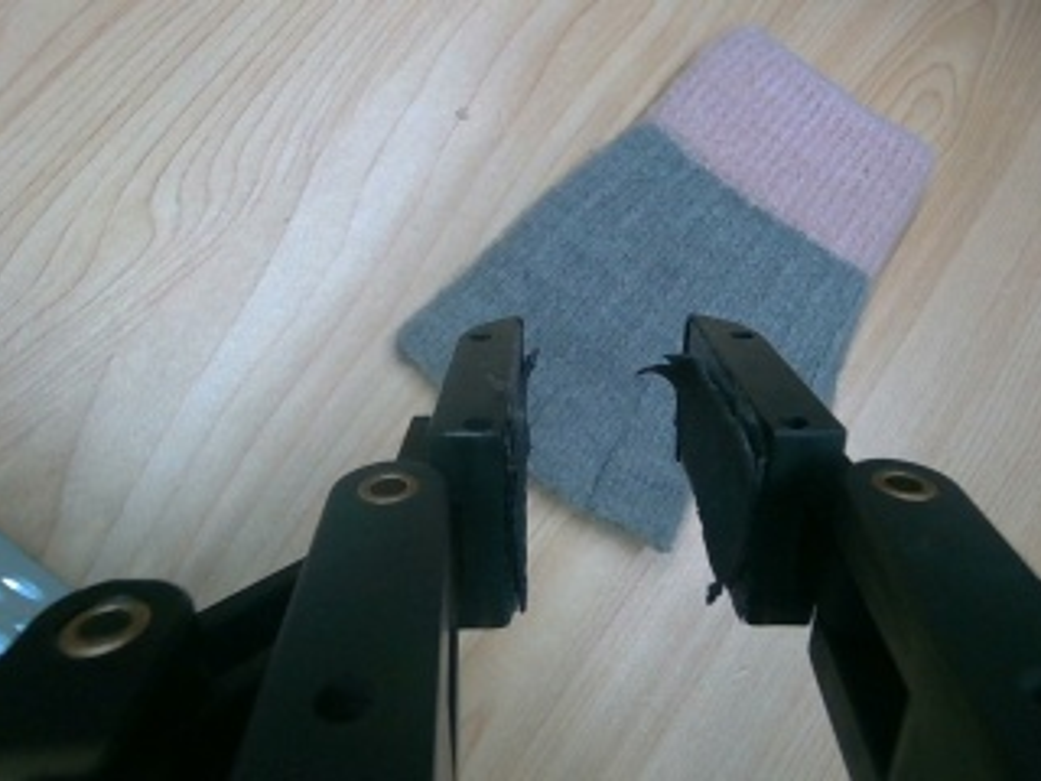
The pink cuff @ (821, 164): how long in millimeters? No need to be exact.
roughly 87 millimeters

